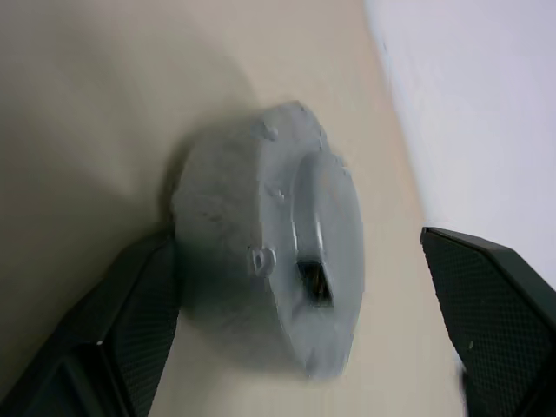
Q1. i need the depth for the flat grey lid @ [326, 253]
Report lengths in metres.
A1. 0.090 metres.

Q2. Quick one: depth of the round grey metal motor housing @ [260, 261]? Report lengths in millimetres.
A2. 74 millimetres.

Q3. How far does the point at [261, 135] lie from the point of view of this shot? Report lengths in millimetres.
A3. 85 millimetres.

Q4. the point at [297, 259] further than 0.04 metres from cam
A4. Yes.

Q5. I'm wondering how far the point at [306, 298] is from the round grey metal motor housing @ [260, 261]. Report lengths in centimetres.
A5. 2.3 centimetres.

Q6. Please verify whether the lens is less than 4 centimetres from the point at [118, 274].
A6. No.

